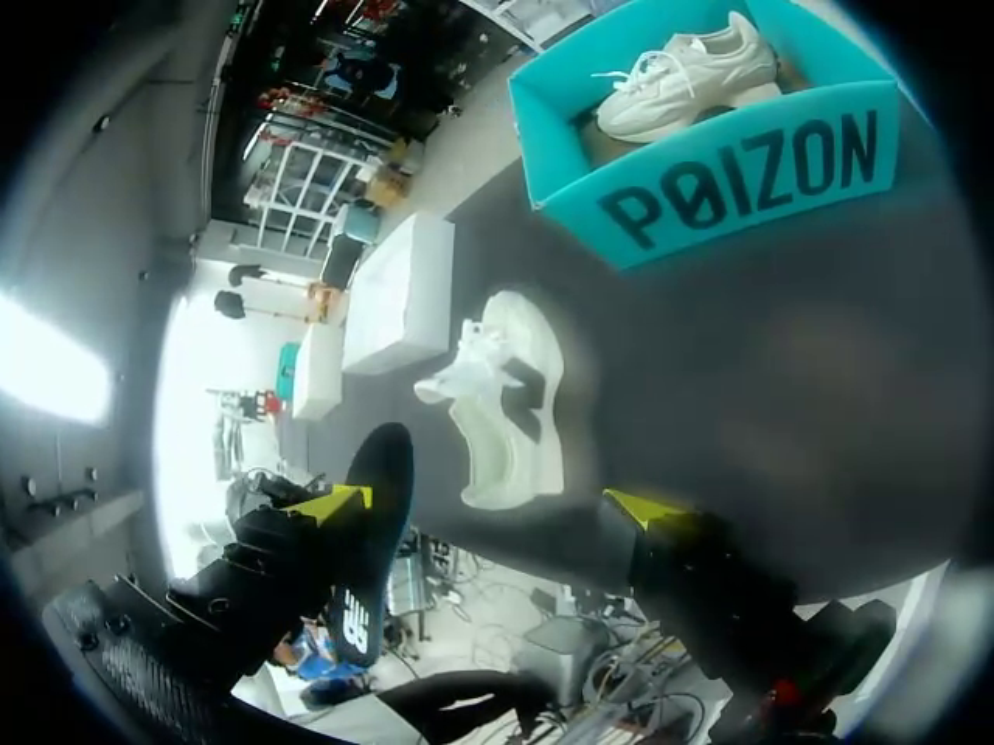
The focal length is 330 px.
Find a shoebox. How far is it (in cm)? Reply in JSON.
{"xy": [615, 197], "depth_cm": 23.5}
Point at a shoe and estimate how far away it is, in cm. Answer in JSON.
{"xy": [502, 379], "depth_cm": 38.0}
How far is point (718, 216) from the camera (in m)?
0.230
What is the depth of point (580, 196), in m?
0.239
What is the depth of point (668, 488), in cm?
28.8
